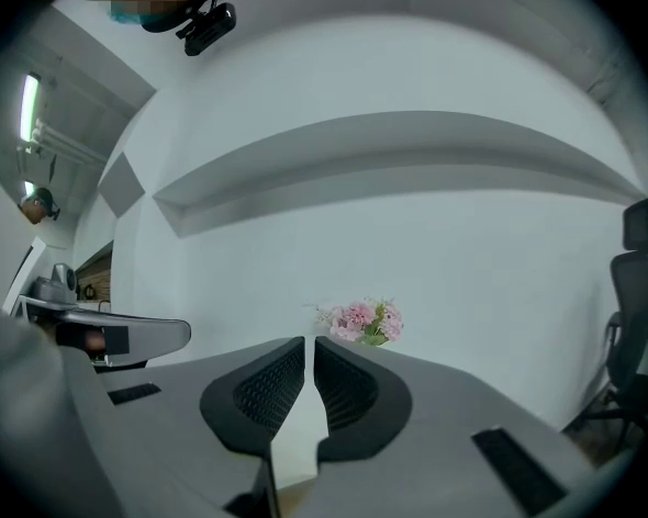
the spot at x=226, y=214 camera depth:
524mm
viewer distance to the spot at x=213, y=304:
498mm
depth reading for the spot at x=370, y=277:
419mm
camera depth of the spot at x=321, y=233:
455mm
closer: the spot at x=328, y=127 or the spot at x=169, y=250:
the spot at x=328, y=127
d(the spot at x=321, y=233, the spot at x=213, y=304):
442mm
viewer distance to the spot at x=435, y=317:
375mm
